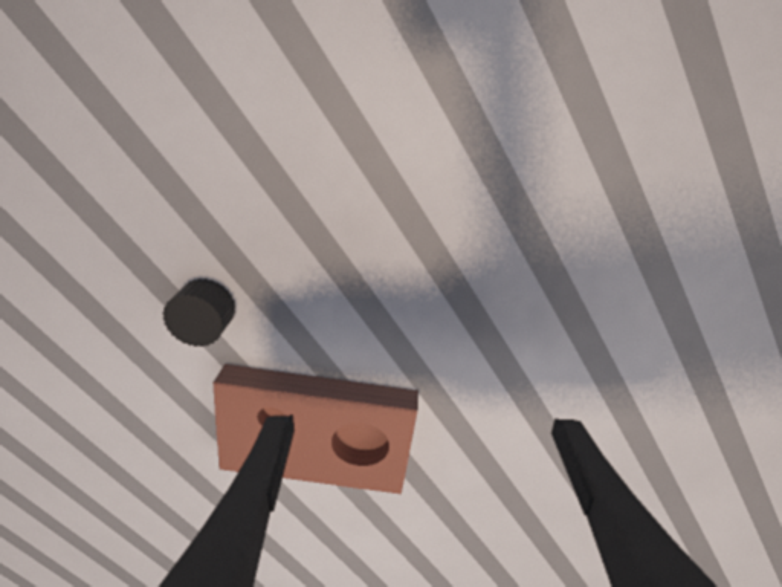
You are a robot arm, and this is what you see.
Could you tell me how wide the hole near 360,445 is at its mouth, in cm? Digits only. 2.1
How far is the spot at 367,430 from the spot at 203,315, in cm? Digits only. 7.3
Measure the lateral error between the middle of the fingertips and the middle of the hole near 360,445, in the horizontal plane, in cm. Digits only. 4.0
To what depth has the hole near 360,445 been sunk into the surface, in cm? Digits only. 0.8
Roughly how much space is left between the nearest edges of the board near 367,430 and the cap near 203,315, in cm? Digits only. 1.5
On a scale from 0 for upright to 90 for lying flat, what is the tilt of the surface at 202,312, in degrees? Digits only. 89
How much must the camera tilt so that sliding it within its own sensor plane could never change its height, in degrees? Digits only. 28
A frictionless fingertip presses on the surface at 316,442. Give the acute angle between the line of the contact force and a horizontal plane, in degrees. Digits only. 90
